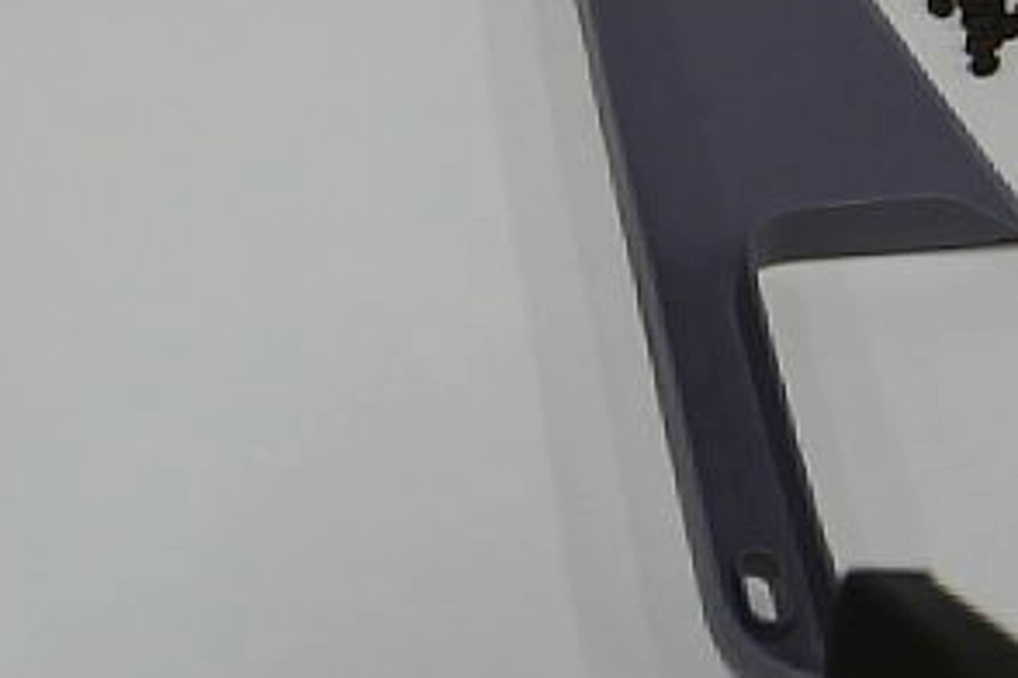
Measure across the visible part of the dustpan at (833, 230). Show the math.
Real span ≈ 11.2 cm
Edge pixels: (631, 273), (1014, 192)
Apparent span = sqrt((1014 - 631)^2 + (273 - 192)^2) = 391 px
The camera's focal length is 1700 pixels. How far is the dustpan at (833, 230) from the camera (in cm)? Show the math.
Distance = focal length * real span / apparent span = 1700 * 11.2 / 391 = 48.7 cm
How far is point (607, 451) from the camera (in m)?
0.431
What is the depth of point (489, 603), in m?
0.404
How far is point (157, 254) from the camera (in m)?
0.479
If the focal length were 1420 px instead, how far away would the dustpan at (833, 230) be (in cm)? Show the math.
Distance = focal length * real span / apparent span = 1420 * 11.2 / 391 = 40.7 cm
